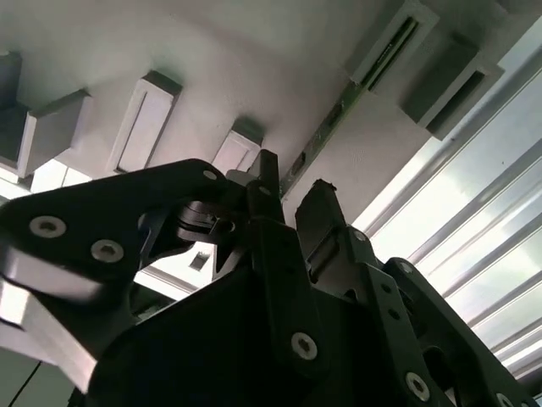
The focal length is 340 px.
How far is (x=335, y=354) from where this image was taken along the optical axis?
75 mm

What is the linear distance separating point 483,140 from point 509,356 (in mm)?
202

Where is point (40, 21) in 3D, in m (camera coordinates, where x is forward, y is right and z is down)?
(0.151, -0.105, -0.082)

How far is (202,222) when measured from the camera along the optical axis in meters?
0.105

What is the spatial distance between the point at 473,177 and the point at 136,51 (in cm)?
19.1

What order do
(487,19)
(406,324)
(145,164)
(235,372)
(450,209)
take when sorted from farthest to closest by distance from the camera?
(450,209) > (145,164) > (487,19) > (406,324) > (235,372)

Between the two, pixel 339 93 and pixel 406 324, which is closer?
pixel 406 324

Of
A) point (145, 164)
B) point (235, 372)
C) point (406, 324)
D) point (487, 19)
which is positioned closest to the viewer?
point (235, 372)

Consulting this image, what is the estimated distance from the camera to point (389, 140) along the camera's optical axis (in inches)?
6.84

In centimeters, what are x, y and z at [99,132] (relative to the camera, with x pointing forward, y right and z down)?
(17.8, -9.1, -3.6)

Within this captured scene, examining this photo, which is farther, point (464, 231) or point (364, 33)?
point (464, 231)

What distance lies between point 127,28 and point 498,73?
6.27 inches

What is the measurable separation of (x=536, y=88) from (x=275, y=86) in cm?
12.9

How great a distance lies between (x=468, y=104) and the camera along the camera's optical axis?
139mm

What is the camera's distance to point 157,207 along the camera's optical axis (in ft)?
0.293

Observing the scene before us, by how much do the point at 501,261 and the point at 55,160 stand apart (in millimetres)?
289

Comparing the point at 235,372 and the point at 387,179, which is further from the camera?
the point at 387,179

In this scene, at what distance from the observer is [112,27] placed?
151mm

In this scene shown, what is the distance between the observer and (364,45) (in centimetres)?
15.0

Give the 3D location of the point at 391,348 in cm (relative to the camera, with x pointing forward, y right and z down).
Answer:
(7.3, 2.7, 3.2)

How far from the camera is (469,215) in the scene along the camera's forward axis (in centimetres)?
20.4

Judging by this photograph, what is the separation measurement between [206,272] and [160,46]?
14.9 centimetres

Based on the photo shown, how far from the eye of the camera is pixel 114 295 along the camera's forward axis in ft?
0.224
